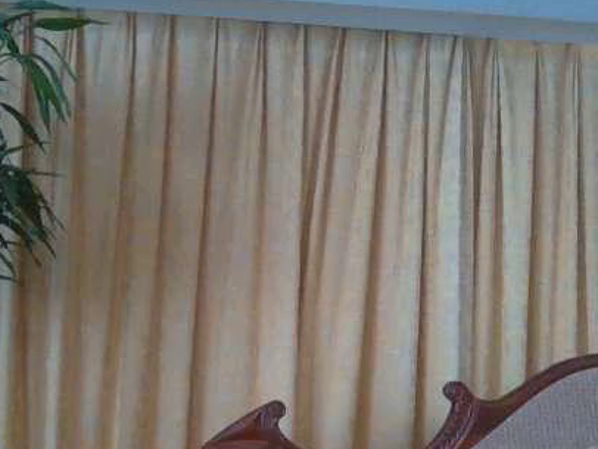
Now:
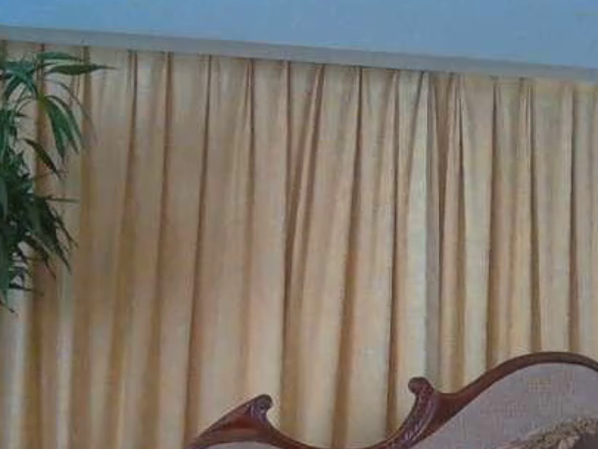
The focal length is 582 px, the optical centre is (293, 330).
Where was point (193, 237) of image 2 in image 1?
[198, 222]
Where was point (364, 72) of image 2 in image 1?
[390, 37]
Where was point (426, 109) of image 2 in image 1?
[460, 79]
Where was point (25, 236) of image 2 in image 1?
[3, 216]
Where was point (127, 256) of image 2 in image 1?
[124, 243]
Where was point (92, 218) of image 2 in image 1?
[84, 200]
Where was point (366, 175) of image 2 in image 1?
[391, 153]
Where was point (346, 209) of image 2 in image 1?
[370, 191]
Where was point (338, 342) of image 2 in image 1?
[359, 340]
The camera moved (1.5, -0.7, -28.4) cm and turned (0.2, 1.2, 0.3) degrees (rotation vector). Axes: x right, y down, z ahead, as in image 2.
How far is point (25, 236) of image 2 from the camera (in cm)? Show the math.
Same point in image 1: (3, 216)
Lens distortion: small
With the camera's turn undone = (3, 216) rotated by (-0.2, -1.2, -0.3) degrees = (-13, 218)
Parallax in x = -13 − 25 = -38 px
Pixels from centre = -13 − 293 = -306 px
Depth = (focal length × move right − pixels from centre × move ahead) ÷ parallax = (582 × 1.5 − (-306) × (-28.4)) ÷ (-38) = (873 − 8690.4) ÷ (-38) = -7817.4 ÷ (-38) = 205.7 cm
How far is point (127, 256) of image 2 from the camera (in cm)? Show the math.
Same point in image 1: (124, 243)
Lens distortion: small
With the camera's turn undone = (124, 243) rotated by (-0.2, -1.2, -0.3) degrees = (110, 245)
Parallax in x = 110 − 127 = -17 px
Pixels from centre = 110 − 293 = -183 px
Depth = (focal length × move right − pixels from centre × move ahead) ÷ parallax = (582 × 1.5 − (-183) × (-28.4)) ÷ (-17) = (873 − 5197.2) ÷ (-17) = -4324.2 ÷ (-17) = 254.4 cm
